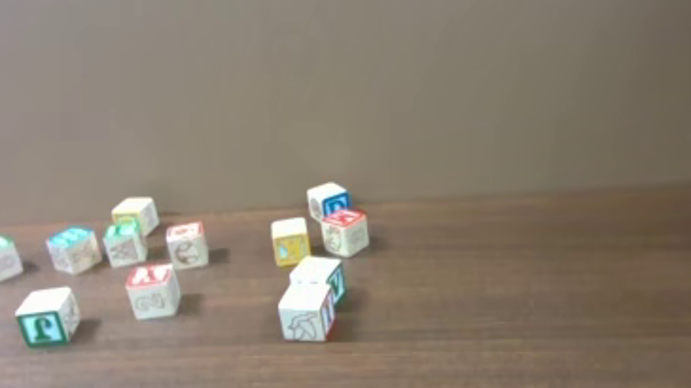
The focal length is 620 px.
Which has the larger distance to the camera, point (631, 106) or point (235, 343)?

Point (631, 106) is farther.

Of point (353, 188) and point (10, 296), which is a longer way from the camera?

Looks like point (353, 188).

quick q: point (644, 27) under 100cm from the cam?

Yes

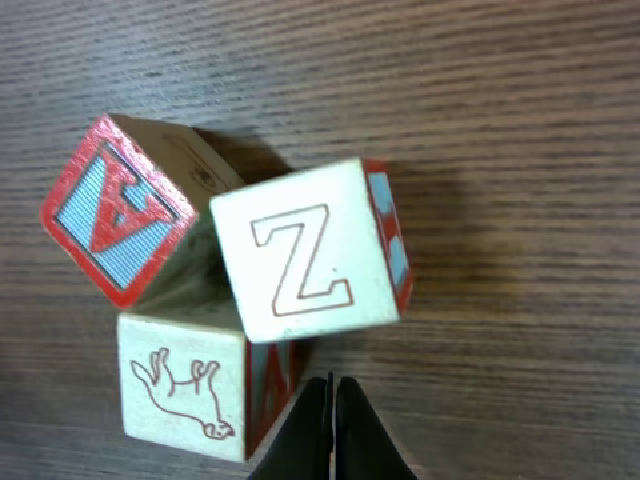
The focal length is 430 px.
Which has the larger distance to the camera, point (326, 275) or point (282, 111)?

Point (282, 111) is farther.

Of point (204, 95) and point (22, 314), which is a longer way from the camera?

Looks like point (22, 314).

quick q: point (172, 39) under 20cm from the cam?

Yes

